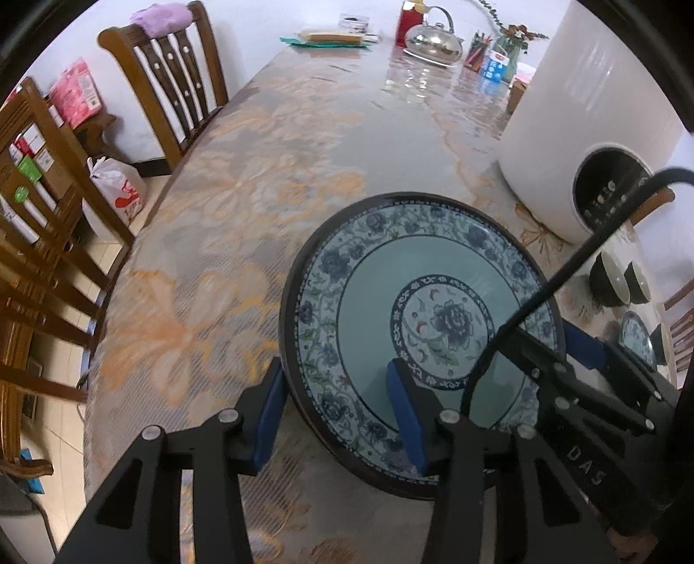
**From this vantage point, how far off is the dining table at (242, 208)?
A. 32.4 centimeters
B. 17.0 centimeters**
B

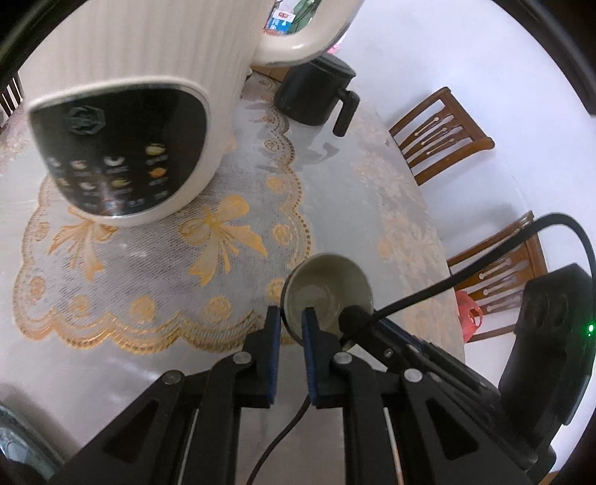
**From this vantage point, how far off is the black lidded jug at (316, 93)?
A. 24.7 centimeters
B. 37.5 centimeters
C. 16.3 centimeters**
A

